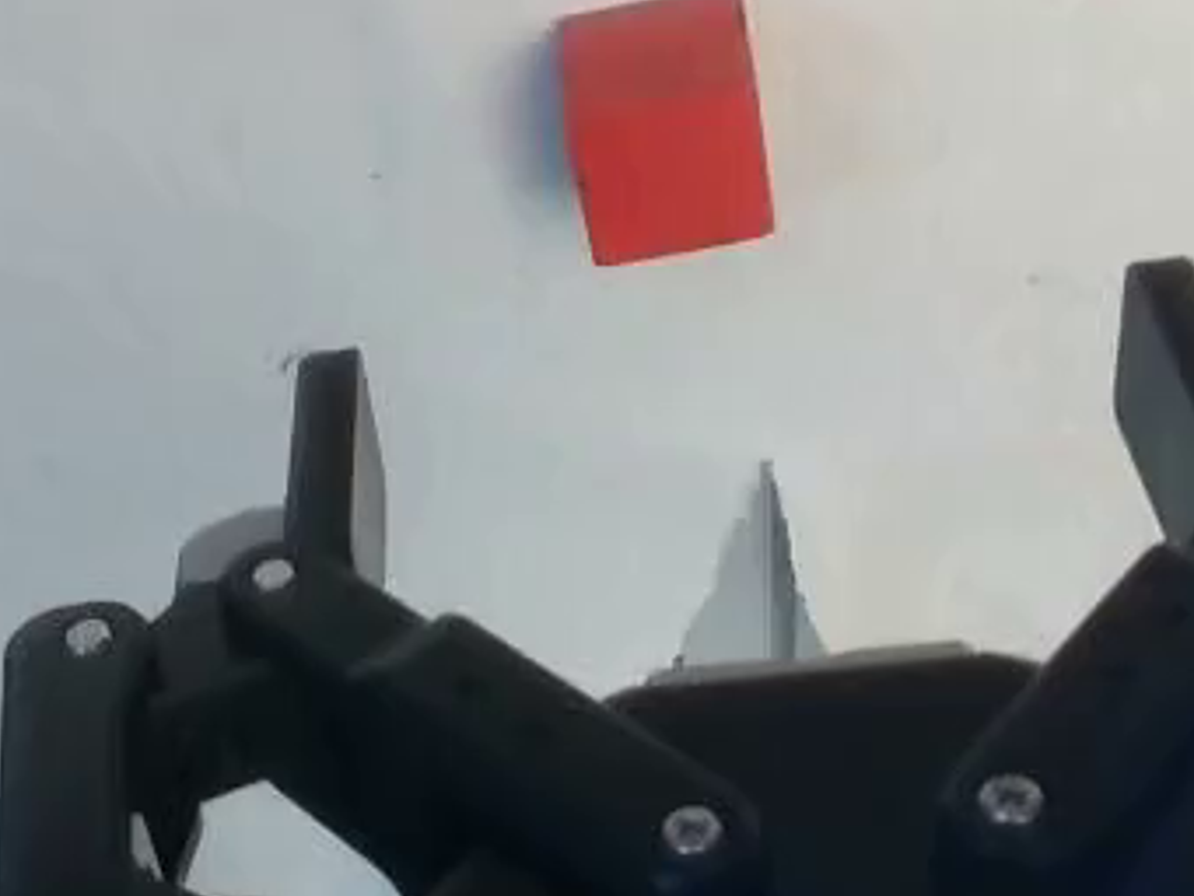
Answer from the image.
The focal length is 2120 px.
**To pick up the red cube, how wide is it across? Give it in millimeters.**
Somewhere near 47 mm.

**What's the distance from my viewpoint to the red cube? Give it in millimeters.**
Maybe 539 mm.

